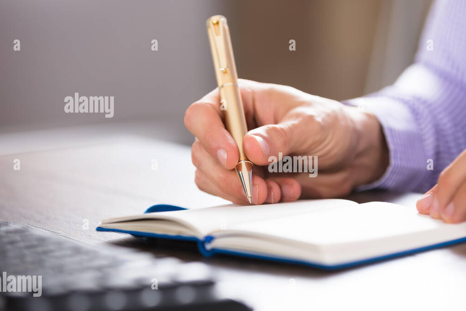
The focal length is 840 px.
Input: In terms of distance to the camera, which is greater: the open notebook or the gold pen?
Output: the gold pen
Input: Tell me the distance from the camera to the pen barrel. Answer in inches. Roughly is fine.
Output: 25 in
Input: Less than 11 in between the lens and the blue notebook cover? Answer yes or no.
Output: no
Input: What's farther from the viewpoint: the spot at pixel (387, 122) or the spot at pixel (252, 240)?
Output: the spot at pixel (387, 122)
Input: what is distance of the spot at pixel (463, 128) to the camera
Answer in inches. Roughly is fine.
Output: 34 in
